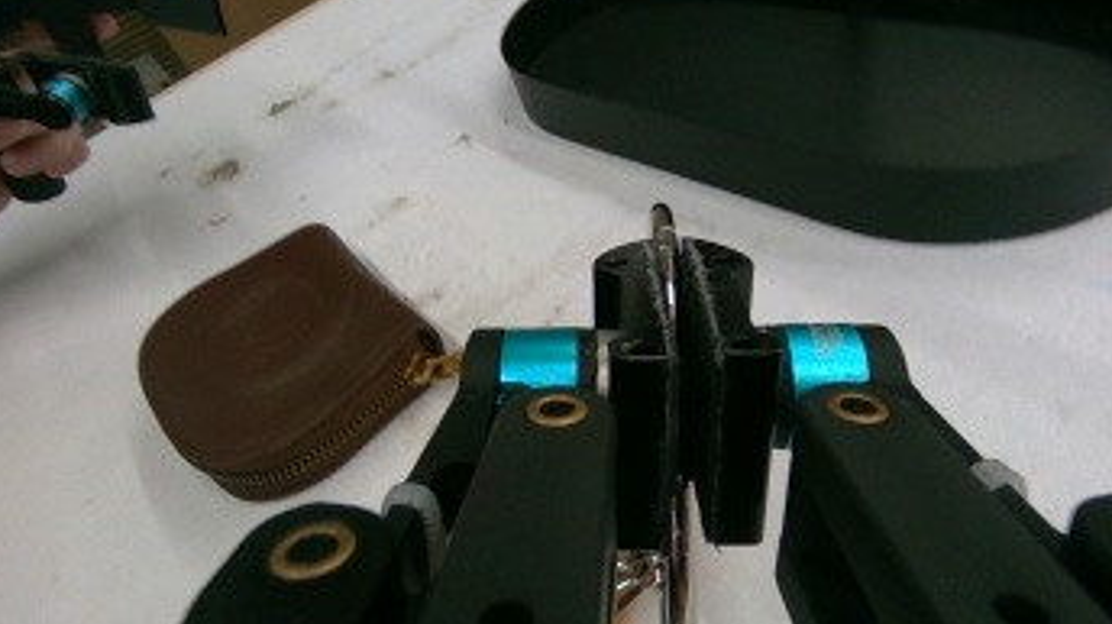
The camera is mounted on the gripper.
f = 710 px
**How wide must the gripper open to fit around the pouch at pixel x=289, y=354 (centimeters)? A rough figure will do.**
8

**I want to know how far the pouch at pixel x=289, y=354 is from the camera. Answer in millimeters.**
230

